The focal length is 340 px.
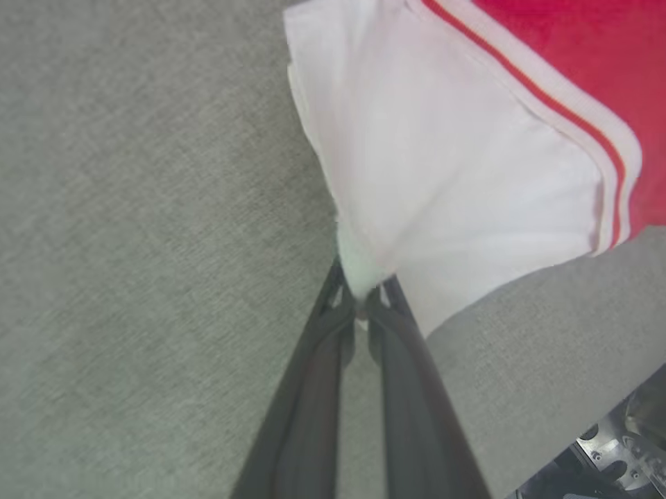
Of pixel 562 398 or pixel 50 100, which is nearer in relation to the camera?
pixel 50 100

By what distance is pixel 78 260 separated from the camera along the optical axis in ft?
0.42

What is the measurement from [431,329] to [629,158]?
104 mm

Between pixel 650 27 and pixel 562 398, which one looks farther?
pixel 562 398

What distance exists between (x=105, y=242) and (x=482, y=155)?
0.14 metres

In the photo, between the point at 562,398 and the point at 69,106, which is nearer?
the point at 69,106

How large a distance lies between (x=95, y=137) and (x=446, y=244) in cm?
13.0

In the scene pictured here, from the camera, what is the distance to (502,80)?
118 mm

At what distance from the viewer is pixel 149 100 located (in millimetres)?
121

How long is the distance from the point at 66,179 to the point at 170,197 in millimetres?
36

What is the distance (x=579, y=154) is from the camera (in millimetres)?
116

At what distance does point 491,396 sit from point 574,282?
2.42 inches

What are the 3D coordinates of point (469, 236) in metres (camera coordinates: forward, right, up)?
(0.126, 0.053, 0.005)

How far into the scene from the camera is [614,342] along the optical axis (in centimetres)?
14.2

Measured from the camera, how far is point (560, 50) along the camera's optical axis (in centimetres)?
11.4

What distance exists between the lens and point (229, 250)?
0.413ft

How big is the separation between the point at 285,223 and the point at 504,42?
105mm

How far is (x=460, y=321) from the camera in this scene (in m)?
0.13

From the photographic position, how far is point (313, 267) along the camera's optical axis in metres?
0.13

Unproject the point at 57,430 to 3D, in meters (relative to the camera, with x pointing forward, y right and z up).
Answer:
(0.136, -0.103, -0.068)

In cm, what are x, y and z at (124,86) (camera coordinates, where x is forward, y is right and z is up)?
(12.1, -7.1, 5.6)
